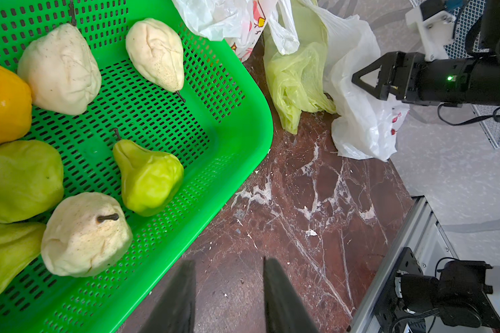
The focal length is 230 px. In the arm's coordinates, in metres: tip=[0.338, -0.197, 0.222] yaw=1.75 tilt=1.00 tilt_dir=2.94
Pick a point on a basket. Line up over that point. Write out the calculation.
Basket: pixel (261, 132)
Spot straight below the gripper: (161, 262)
Offset right in the picture ≈ 0.114 m
Offset up in the picture ≈ 0.141 m
Picture right, in the arm's axes = (cos(yaw), sin(yaw)) = (cos(1.75), sin(1.75)) = (-0.178, 0.984)
Picture up, in the arm's axes = (-sin(yaw), cos(yaw)) = (-0.984, -0.178)
Move = offset right × picture right + offset up × picture up = 0.114 × (-0.178, 0.984) + 0.141 × (-0.984, -0.178) = (-0.159, 0.087) m
Goal = tip + move = (0.338, -0.197) + (-0.159, 0.087) = (0.179, -0.110) m
Length of the move = √((-0.159)² + 0.087²) = 0.181 m
Already lined up (within 0.02 m)? 0.181 ≥ 0.02, so no
